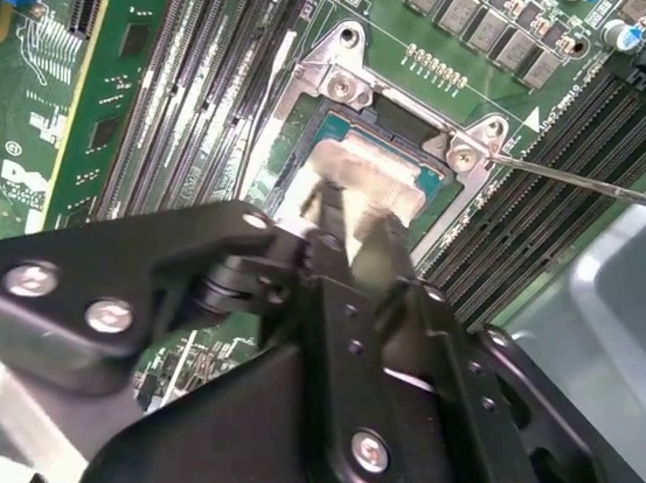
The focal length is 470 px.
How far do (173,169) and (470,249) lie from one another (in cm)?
11.3

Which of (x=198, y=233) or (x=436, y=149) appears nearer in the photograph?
(x=198, y=233)

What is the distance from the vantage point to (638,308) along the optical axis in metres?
0.152

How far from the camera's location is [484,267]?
0.182 m

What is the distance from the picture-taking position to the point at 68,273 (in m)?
0.068

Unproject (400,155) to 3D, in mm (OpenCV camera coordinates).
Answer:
(25, -28, 154)

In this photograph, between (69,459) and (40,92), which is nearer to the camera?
(69,459)

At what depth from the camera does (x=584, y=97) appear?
14.7 centimetres

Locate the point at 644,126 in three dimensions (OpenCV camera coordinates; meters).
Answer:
(0.103, -0.037, 0.149)

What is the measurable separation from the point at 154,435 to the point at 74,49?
131mm

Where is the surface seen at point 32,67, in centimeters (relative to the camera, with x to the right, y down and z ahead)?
(-9.1, -5.5, 14.4)

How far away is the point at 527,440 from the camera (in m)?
0.100

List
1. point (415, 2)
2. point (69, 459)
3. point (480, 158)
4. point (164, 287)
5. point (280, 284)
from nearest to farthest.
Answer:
1. point (69, 459)
2. point (164, 287)
3. point (280, 284)
4. point (415, 2)
5. point (480, 158)

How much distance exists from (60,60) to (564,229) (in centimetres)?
18.1

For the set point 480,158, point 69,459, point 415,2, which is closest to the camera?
point 69,459

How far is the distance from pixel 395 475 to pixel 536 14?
0.433 feet

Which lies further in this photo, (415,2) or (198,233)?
(415,2)

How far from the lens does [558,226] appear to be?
0.172 metres

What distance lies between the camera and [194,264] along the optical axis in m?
0.091

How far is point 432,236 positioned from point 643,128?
0.247 feet

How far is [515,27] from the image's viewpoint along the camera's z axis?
135 millimetres

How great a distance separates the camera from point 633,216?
168mm

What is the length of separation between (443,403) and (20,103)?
15.7 centimetres
